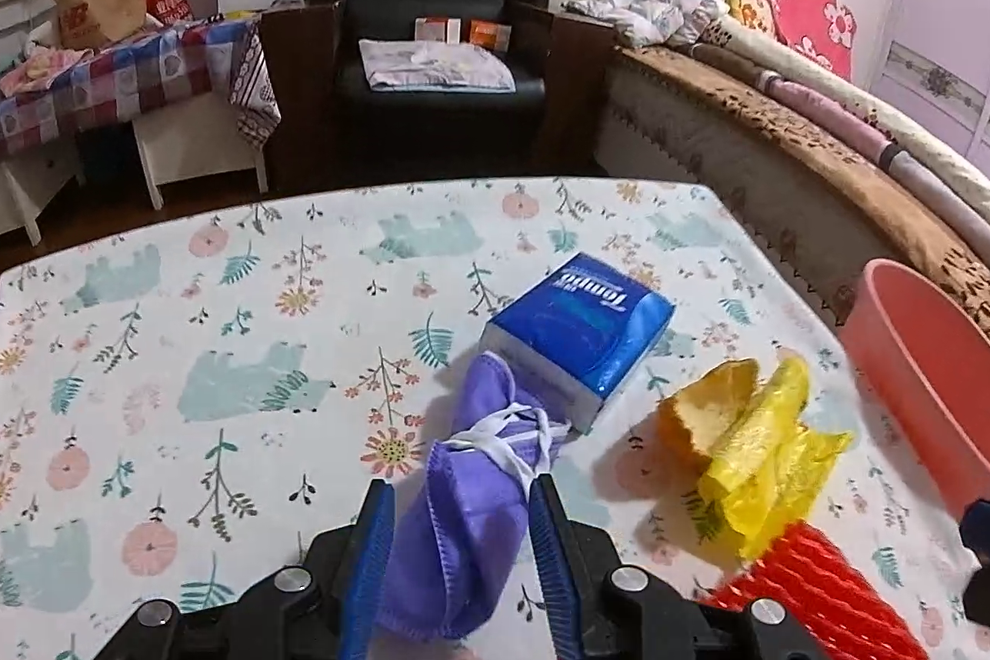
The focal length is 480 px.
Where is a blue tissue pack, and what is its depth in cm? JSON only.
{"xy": [583, 325], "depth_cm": 17.5}
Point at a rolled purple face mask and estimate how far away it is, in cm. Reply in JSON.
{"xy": [468, 517], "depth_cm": 12.0}
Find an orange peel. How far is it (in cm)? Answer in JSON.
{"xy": [706, 413], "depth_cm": 15.2}
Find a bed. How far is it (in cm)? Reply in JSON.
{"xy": [845, 171], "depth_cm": 52.3}
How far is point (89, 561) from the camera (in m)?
0.119
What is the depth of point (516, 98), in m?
1.045
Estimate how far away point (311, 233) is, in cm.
24.1
